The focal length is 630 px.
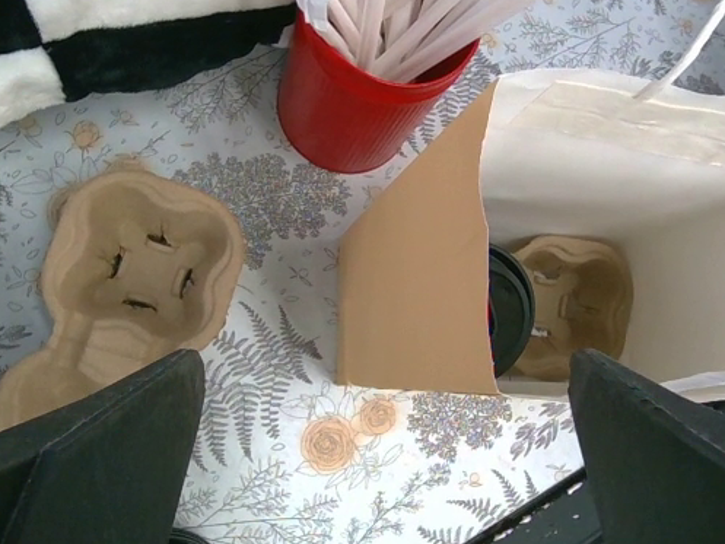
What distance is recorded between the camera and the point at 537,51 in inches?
21.72

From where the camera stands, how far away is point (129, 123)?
18.05 inches

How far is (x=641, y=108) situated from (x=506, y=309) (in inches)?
5.53

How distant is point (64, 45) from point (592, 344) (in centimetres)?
40.7

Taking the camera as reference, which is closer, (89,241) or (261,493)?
(89,241)

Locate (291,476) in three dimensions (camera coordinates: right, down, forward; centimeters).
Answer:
(-5.0, 14.4, 44.4)

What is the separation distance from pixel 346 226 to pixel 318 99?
4.69 inches

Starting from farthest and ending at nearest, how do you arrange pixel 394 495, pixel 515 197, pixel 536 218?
pixel 394 495
pixel 536 218
pixel 515 197

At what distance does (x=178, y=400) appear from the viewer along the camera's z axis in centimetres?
13.3

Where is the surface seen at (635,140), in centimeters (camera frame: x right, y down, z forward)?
(12.7, -6.1, 28.5)

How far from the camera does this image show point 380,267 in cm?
35.4

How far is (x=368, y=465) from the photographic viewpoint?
0.458m

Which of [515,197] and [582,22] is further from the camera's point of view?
[582,22]

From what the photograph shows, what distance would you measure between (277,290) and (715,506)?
0.399m

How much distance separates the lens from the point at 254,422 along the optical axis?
44.5 cm

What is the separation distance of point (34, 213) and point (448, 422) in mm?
329

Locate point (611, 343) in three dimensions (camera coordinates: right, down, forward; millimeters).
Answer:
(190, 55, 467)

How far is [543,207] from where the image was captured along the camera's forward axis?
39.3cm

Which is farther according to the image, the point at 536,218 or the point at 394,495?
the point at 394,495

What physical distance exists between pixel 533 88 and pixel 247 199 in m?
0.277

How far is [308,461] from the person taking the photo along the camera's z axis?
44.9 centimetres

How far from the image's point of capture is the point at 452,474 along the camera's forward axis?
47.1 cm

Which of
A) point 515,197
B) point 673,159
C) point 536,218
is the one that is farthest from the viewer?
point 536,218
